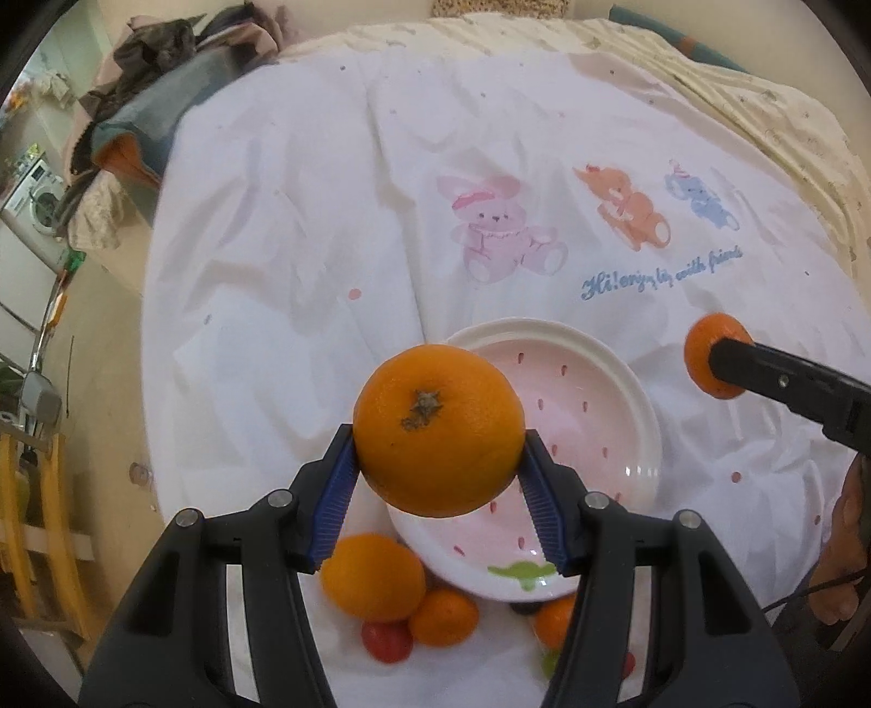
- I'm wondering whether the large orange at (440,431) is less wide than 2 cm.
1) No
2) Yes
- 1
- Estimate depth: the plate at (588,407).
1) 5.6 cm
2) 49.1 cm
3) 23.8 cm
4) 11.5 cm
- 3
- I need the actual distance from the pink bear at (497,242) to the sheet at (352,207), not the on-screen one.
1) 26.9 cm
2) 4.5 cm
3) 8.2 cm
4) 14.8 cm
- 4
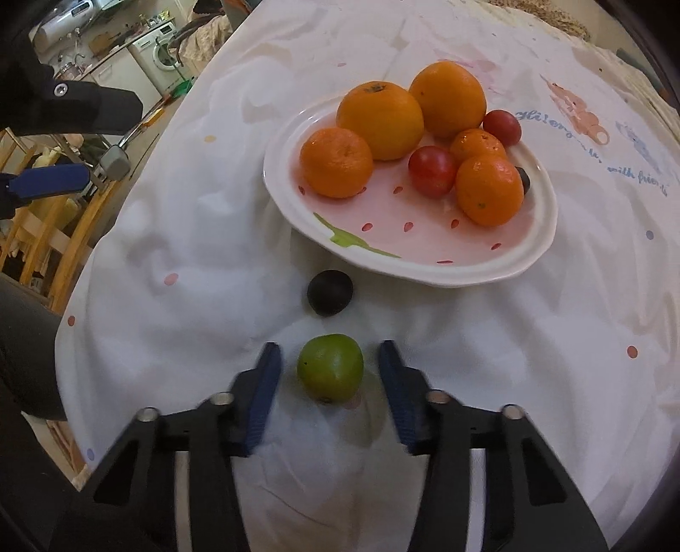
- Estimate depth: the green fruit at (331,361).
1) 19.6 cm
2) 10.0 cm
- 2
- I need the actual distance from the plate at (388,229) to the green fruit at (331,361), not the on-screen one.
1) 5.6 cm
2) 8.4 cm
- 2
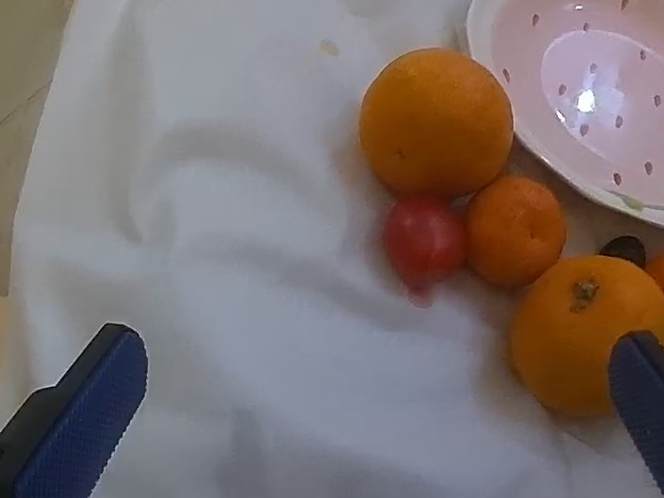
- Estimate depth: the large orange at (434,124).
1) 20.3 cm
2) 3.3 cm
3) 6.1 cm
4) 11.1 cm
- 1
- I need the actual distance from the pink plate at (632,87) to the large orange at (434,124), not the on-screen one.
1) 30.5 cm
2) 16.0 cm
3) 58.0 cm
- 2
